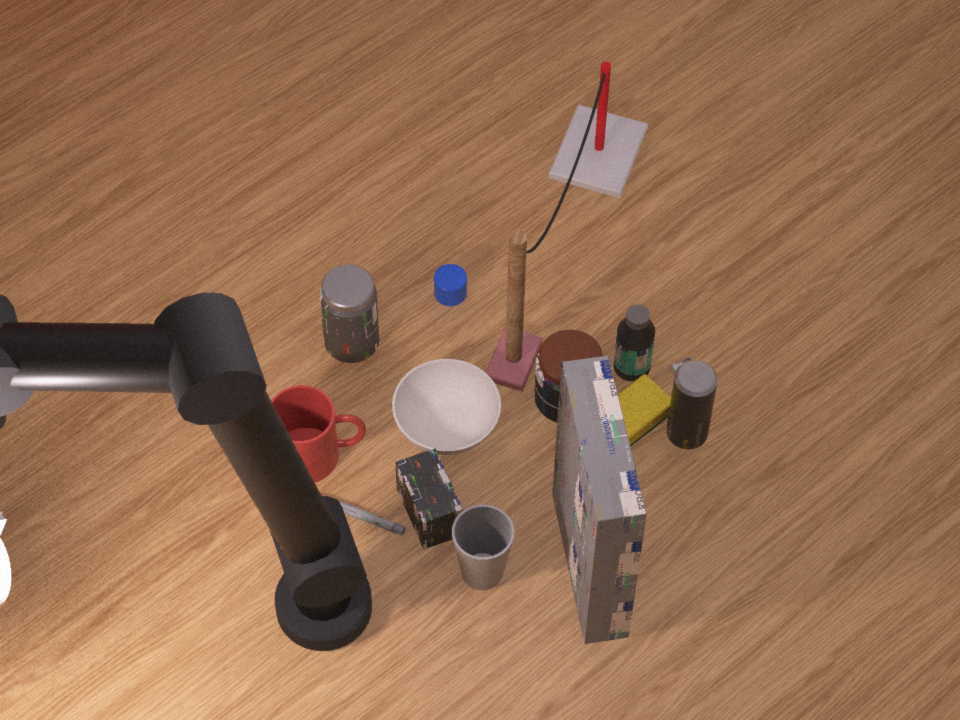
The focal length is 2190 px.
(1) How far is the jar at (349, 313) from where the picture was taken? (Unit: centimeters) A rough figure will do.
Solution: 274 cm.
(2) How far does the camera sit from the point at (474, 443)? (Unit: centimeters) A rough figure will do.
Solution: 271 cm.
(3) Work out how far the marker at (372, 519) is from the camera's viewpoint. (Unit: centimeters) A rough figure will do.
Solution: 269 cm.
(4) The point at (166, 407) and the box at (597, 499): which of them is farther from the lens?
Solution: The point at (166, 407).
